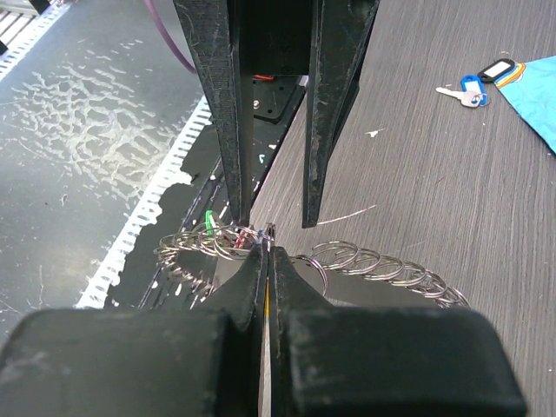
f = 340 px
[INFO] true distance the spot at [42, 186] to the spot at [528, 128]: 0.590 m
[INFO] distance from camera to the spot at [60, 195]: 0.419 m
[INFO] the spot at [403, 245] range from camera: 0.346 m
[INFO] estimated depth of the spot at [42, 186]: 0.427 m
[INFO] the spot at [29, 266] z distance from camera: 0.381 m
